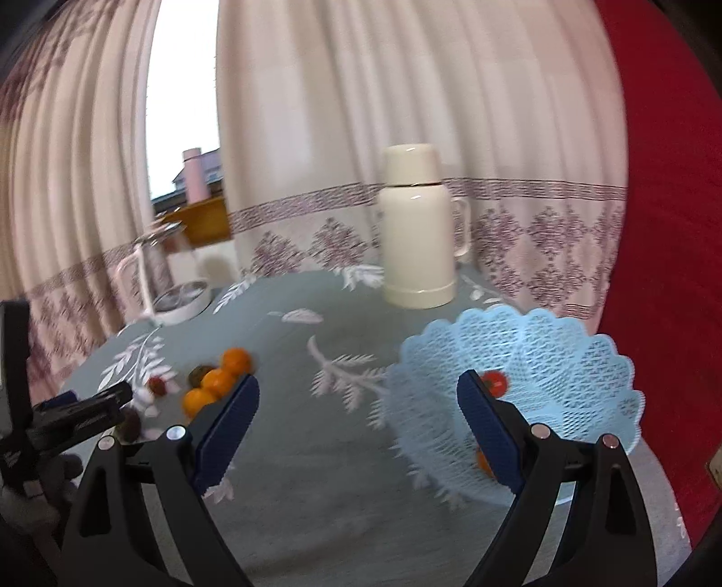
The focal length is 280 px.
Query: Depth of point 486,227 from the viewer (cm)?
Result: 57.8 cm
Query: Compare point 478,387 with point 250,502: which one is closer to the camera?
Result: point 478,387
Query: Which sits closer to the camera, point 396,297 or point 266,170, in this frame?
Result: point 396,297
